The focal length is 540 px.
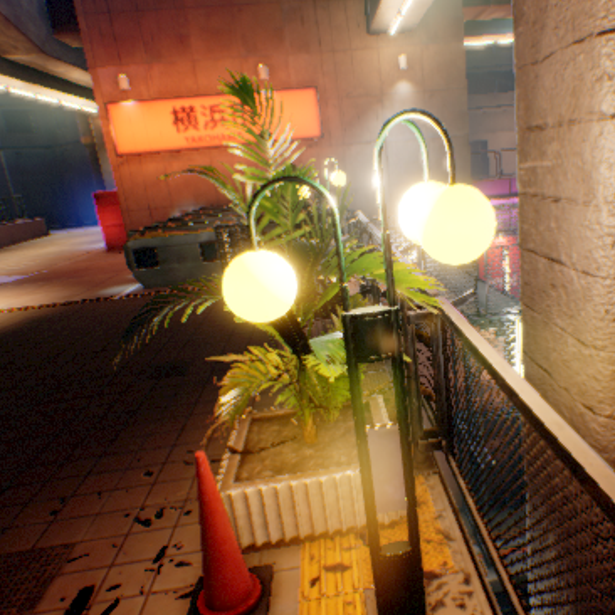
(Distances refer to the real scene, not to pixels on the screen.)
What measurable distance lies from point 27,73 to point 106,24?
594cm

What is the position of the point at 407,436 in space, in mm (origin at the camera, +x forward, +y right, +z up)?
(2288, 447, -559)

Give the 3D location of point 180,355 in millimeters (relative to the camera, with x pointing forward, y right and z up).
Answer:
(7235, -1542, -616)

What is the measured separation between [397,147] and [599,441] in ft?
56.6

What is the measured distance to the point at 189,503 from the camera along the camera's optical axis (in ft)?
12.7

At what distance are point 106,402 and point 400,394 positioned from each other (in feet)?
14.8

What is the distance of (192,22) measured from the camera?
1810cm

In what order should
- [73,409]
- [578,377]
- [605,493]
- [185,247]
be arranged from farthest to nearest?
[185,247], [73,409], [578,377], [605,493]

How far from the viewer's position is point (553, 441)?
160cm

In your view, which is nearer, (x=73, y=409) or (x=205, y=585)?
(x=205, y=585)

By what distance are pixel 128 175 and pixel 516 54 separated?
17744 millimetres

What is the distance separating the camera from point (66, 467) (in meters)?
4.70

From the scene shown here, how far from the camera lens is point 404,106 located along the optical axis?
1844 centimetres

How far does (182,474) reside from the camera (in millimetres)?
4272

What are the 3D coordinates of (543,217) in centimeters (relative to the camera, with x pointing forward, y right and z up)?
(319, 150, 57)

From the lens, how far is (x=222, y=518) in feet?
8.77

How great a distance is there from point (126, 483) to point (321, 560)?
189 centimetres

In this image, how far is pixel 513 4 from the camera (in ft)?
10.8

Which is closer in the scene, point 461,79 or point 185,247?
point 185,247

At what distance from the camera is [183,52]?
18334mm

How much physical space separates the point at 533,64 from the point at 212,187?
1706cm

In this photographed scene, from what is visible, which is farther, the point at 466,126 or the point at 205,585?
the point at 466,126

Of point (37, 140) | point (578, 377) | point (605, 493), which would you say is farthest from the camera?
point (37, 140)
